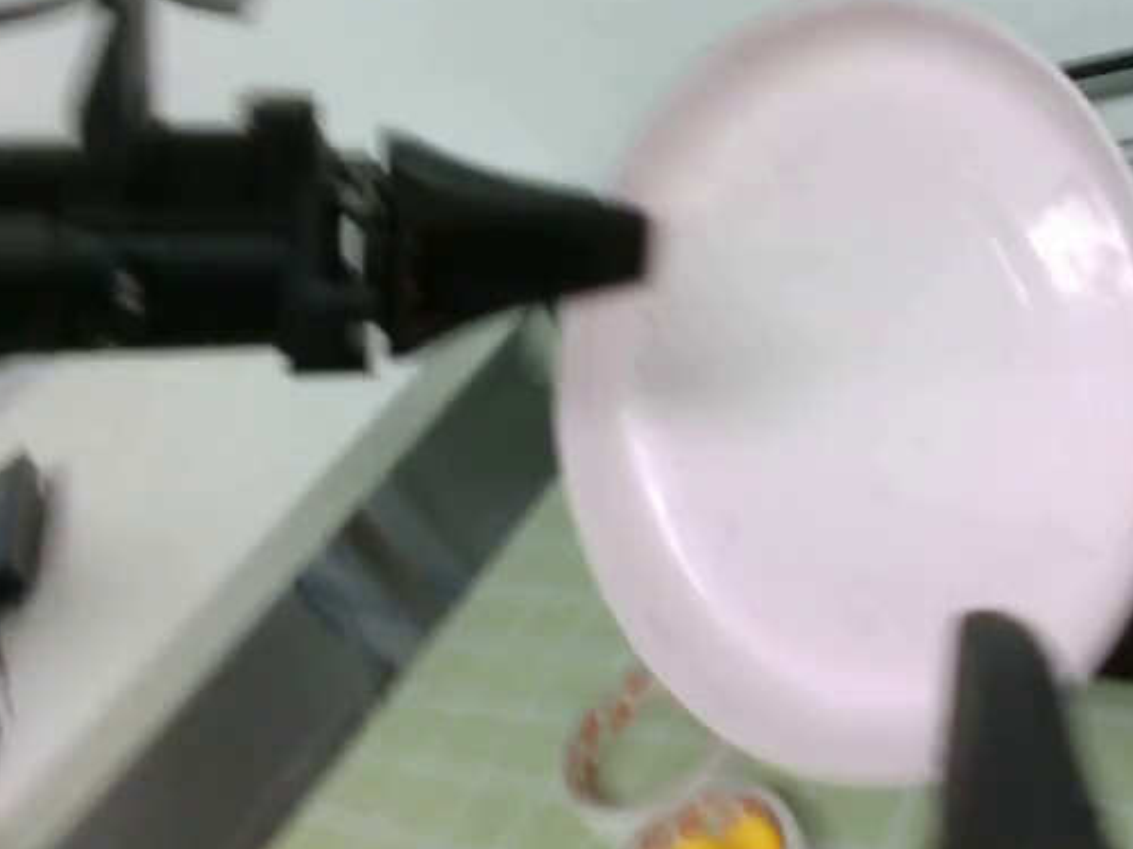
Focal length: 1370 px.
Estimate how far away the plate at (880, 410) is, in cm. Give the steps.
True size ~ 19.1 cm
Opposite edges: (735, 743), (1018, 42)
Size in pixels = sqrt((1018 - 735)**2 + (743 - 42)**2) = 756 px
Distance from the camera = focal length * true size / size in pixels = 1370 * 19.1 / 756 = 34.6 cm
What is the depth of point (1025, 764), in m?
0.09
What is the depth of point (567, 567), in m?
0.78
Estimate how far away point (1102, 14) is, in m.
0.72
